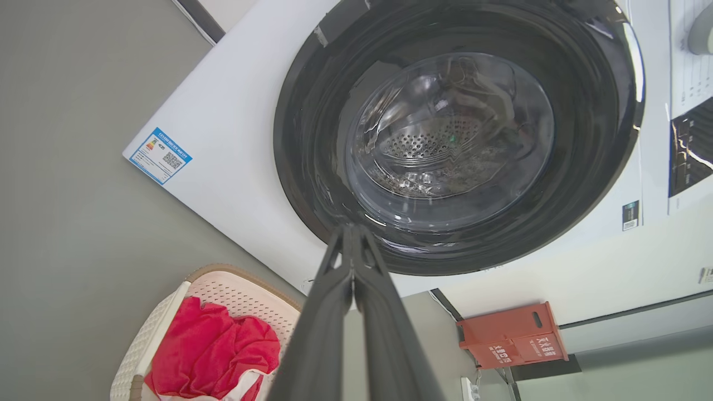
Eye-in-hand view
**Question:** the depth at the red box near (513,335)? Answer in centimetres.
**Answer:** 121.9 centimetres

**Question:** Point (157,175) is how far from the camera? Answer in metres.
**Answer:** 0.450 metres

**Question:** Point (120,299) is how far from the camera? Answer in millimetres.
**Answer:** 383 millimetres

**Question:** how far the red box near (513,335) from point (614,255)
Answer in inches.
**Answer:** 21.3 inches

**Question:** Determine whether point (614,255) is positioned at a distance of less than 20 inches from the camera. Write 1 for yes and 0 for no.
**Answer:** 0

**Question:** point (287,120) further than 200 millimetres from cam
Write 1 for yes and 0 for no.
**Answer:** 1

